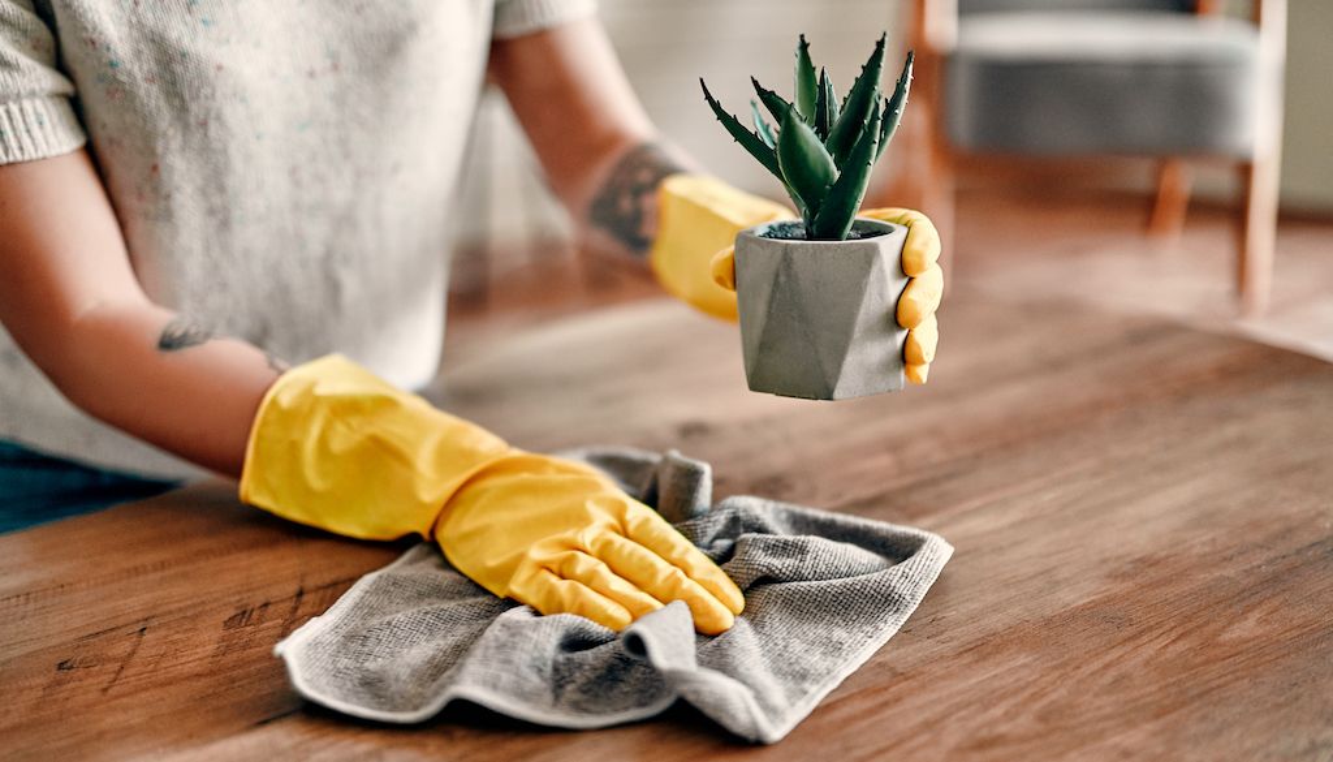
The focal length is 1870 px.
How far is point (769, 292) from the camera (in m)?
1.023
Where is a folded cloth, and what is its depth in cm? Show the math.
Position in the image: (654, 657)
Opposite edges: (290, 667), (947, 560)
Apparent size = √((947 - 290)² + (667 - 560)²) = 666 px
Real size ≈ 34.8 cm
Depth = focal length · real size / apparent size = 1870 · 34.8 / 666 = 97.7 cm
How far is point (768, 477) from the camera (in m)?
1.218
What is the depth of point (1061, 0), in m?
3.142
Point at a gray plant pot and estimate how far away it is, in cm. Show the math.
Position in the image: (822, 310)
Opposite edges: (780, 222), (859, 395)
Apparent size = √((859 - 780)² + (395 - 222)²) = 190 px
Real size ≈ 10.5 cm
Depth = focal length · real size / apparent size = 1870 · 10.5 / 190 = 103.3 cm
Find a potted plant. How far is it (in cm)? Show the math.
Position in the image: (828, 246)
Opposite edges: (803, 38), (820, 397)
Apparent size = √((820 - 803)² + (397 - 38)²) = 359 px
Real size ≈ 19.7 cm
Depth = focal length · real size / apparent size = 1870 · 19.7 / 359 = 102.6 cm
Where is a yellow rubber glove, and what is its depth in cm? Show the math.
Position in the image: (473, 499)
Opposite edges: (257, 416), (740, 607)
Apparent size = √((740 - 257)² + (607 - 416)²) = 519 px
Real size ≈ 31.2 cm
Depth = focal length · real size / apparent size = 1870 · 31.2 / 519 = 112.4 cm
